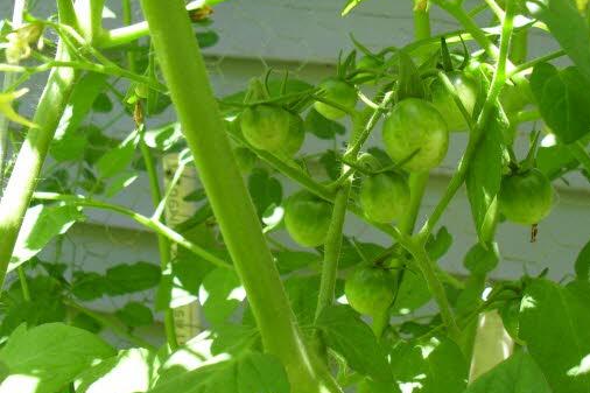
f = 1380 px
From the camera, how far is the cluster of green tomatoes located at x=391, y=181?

22.3 inches

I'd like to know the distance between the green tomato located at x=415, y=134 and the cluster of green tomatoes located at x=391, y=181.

1.3 inches

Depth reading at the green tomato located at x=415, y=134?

21.3 inches

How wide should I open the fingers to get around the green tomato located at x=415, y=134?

1.0 inches

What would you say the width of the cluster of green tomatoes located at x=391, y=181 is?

4.9 inches

